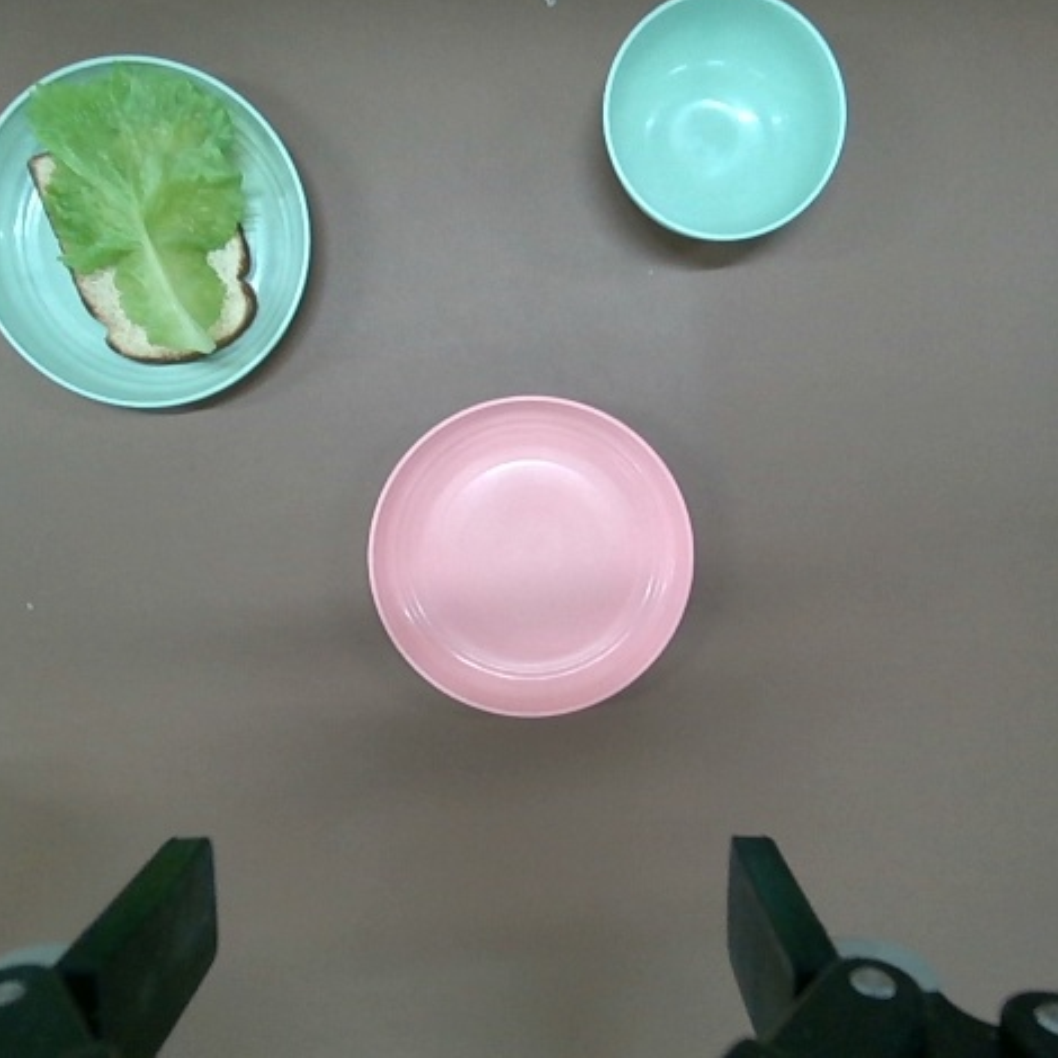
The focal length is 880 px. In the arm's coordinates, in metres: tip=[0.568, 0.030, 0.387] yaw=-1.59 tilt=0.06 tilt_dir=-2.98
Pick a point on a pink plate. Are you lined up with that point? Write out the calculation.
Pink plate: at (530, 552)
Where the gripper would land: (507, 537)
Offset right in the image ≈ 0.014 m
Offset up in the image ≈ -0.010 m
Image right, in the arm's axes = (cos(yaw), sin(yaw)) = (cos(-1.59), sin(-1.59)) = (-0.019, -1.000)
Image up, in the arm's axes = (-sin(yaw), cos(yaw)) = (1.000, -0.019)
Move = offset right * image right + offset up * image up = 0.014 * (-0.019, -1.000) + (-0.010) * (1.000, -0.019) = (-0.010, -0.014) m
Goal = tip + move = (0.568, 0.030) + (-0.010, -0.014) = (0.558, 0.016) m
Distance to move = sqrt((-0.010)^2 + (-0.014)^2) = 0.017 m
Lined up (within 0.02 m)? 0.017 < 0.02, so yes
